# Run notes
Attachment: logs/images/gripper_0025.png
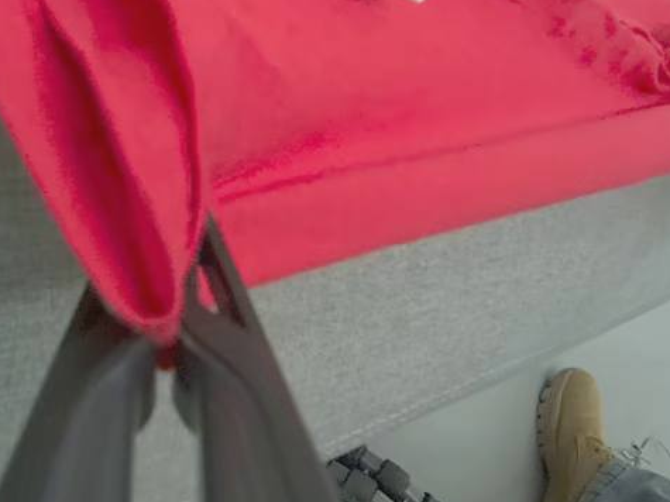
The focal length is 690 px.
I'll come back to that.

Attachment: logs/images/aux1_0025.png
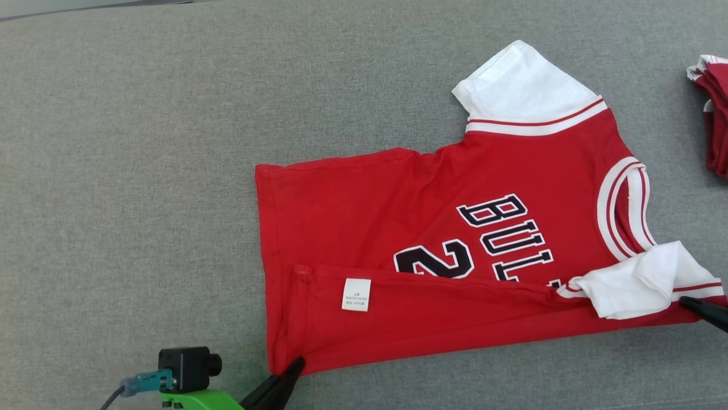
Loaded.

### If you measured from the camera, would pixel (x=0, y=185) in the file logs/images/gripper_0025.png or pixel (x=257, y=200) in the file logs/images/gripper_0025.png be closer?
pixel (x=0, y=185) in the file logs/images/gripper_0025.png

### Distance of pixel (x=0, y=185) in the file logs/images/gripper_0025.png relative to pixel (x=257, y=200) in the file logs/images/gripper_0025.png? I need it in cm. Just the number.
5.3

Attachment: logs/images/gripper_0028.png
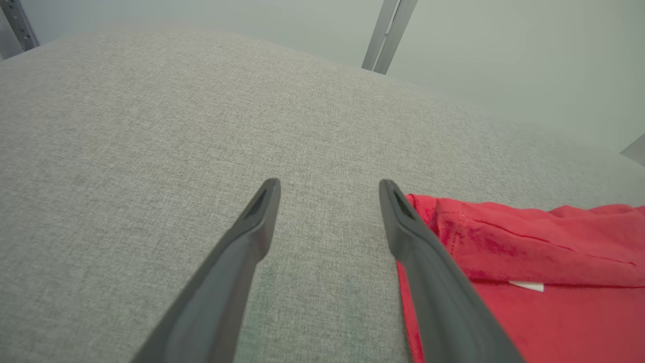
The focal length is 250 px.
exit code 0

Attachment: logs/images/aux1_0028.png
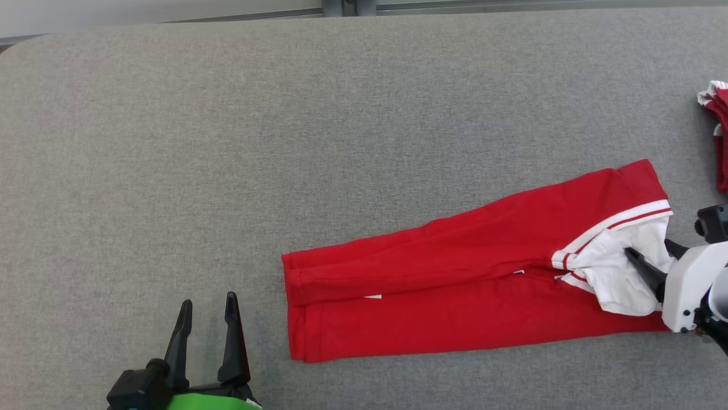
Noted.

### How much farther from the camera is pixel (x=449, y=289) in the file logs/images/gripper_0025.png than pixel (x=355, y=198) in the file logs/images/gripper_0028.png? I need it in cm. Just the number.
4.6

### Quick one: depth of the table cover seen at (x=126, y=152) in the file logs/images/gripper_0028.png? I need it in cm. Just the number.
17.0

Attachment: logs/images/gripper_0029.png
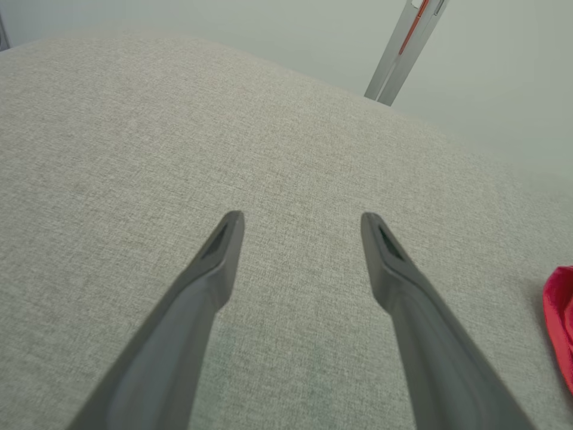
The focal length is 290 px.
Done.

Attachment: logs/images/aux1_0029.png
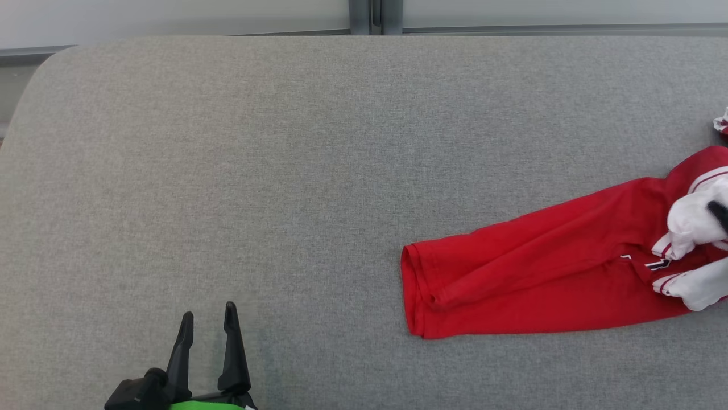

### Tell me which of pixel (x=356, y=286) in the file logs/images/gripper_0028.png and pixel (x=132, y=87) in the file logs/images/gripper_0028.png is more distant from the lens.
pixel (x=132, y=87) in the file logs/images/gripper_0028.png

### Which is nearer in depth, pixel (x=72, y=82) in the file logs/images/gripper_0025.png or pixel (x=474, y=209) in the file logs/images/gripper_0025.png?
pixel (x=72, y=82) in the file logs/images/gripper_0025.png

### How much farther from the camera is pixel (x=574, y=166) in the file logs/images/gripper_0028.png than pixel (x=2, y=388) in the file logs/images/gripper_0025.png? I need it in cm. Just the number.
20.3

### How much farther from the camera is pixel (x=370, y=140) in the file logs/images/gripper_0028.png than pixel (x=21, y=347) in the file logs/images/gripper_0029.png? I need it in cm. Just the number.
11.1

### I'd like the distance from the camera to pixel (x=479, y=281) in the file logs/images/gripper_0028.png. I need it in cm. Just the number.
16.1

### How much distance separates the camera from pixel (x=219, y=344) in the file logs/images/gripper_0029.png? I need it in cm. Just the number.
14.7

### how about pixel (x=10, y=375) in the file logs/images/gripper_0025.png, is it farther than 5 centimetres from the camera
yes

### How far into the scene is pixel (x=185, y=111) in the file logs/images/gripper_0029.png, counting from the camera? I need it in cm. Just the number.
25.4

